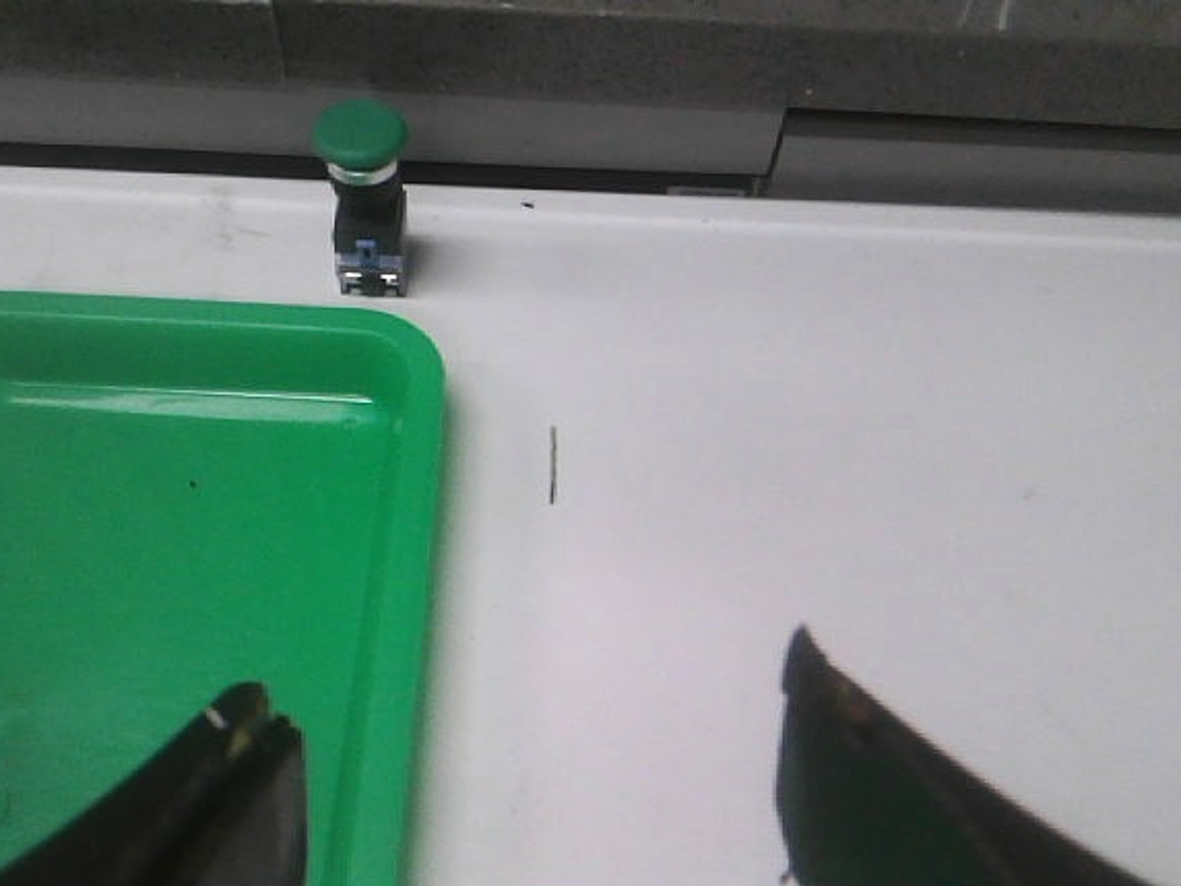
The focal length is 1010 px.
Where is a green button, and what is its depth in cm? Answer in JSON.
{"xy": [358, 133], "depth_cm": 39.7}
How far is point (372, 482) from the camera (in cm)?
38.7
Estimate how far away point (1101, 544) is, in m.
0.384
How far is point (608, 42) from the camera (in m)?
0.426
